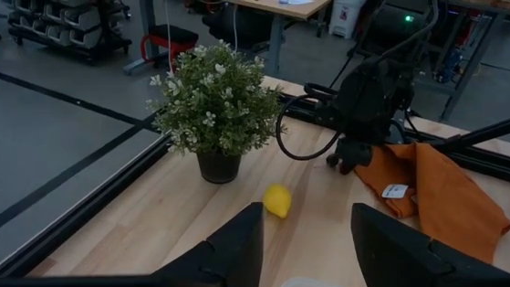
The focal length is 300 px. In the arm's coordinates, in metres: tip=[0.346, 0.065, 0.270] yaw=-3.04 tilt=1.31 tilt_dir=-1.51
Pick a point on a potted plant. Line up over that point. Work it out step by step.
Potted plant: at (218, 111)
Spot straight below the gripper: below the picture
Error right in the picture ≈ -0.083 m
Error up in the picture ≈ 0.285 m
Picture right, in the arm's axes = (cos(yaw), sin(yaw)) = (cos(-3.04), sin(-3.04)) = (-0.995, -0.101)
Picture up, in the arm's axes = (-sin(yaw), cos(yaw)) = (0.101, -0.995)
Move = error right × picture right + error up × picture up = -0.083 × (-0.995, -0.101) + 0.285 × (0.101, -0.995) = (0.111, -0.275) m
Target = tip + move = (0.346, 0.065) + (0.111, -0.275) = (0.457, -0.210) m
Distance to move = √(0.111² + (-0.275)²) = 0.297 m
Lined up already (within 0.02 m)? 0.297 ≥ 0.02, so no
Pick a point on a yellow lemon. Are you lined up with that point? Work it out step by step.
Yellow lemon: at (276, 200)
Spot straight below the gripper: below the picture
Error right in the picture ≈ 0.013 m
Error up in the picture ≈ 0.266 m
Picture right, in the arm's axes = (cos(yaw), sin(yaw)) = (cos(-3.04), sin(-3.04)) = (-0.995, -0.101)
Picture up, in the arm's axes = (-sin(yaw), cos(yaw)) = (0.101, -0.995)
Move = error right × picture right + error up × picture up = 0.013 × (-0.995, -0.101) + 0.266 × (0.101, -0.995) = (0.014, -0.266) m
Target = tip + move = (0.346, 0.065) + (0.014, -0.266) = (0.360, -0.201) m
Distance to move = √(0.014² + (-0.266)²) = 0.266 m
Lined up (within 0.02 m)? 0.266 ≥ 0.02, so no
